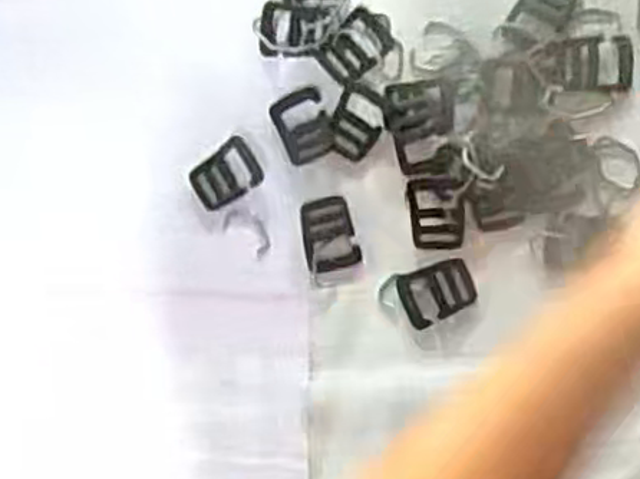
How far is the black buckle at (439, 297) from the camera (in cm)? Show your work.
Edges: (400, 306), (473, 280)
True span ≈ 4.4 cm
Span in the image = √((473 - 400)² + (306 - 280)²) = 77 px
Focal length ≈ 950 px
Distance from the camera = focal length × true span / span in the image = 950 × 4.4 / 77 = 54.3 cm
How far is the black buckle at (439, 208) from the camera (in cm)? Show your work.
Edges: (443, 174), (443, 251)
True span ≈ 4.5 cm
Span in the image = 251 - 174 = 77 px
Distance from the camera = focal length × true span / span in the image = 950 × 4.5 / 77 = 55.5 cm
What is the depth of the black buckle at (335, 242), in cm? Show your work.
Edges: (320, 198), (338, 273)
True span ≈ 4.6 cm
Span in the image = √((338 - 320)² + (273 - 198)²) = 77 px
Distance from the camera = focal length × true span / span in the image = 950 × 4.6 / 77 = 56.8 cm
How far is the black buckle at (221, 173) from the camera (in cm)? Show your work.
Edges: (197, 199), (254, 153)
True span ≈ 4.4 cm
Span in the image = √((254 - 197)² + (199 - 153)²) = 73 px
Distance from the camera = focal length × true span / span in the image = 950 × 4.4 / 73 = 57.3 cm
